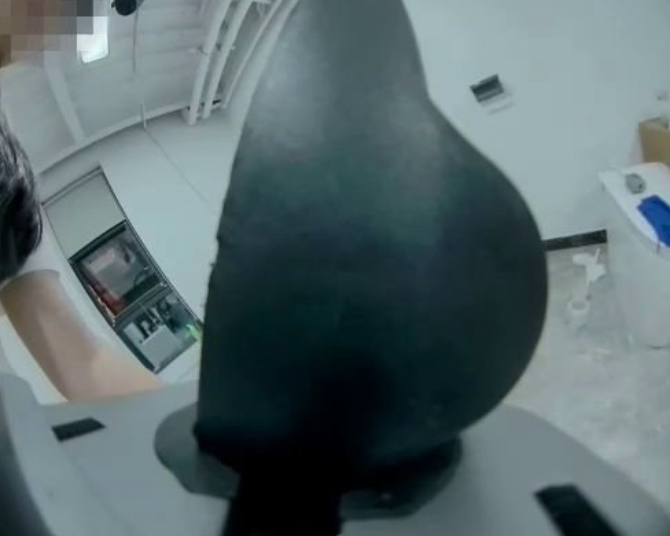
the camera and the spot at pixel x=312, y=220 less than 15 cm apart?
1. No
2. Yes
2
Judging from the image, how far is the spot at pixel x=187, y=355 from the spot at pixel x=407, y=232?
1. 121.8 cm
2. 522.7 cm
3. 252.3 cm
3
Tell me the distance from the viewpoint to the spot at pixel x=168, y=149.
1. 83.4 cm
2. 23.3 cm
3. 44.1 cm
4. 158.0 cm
4
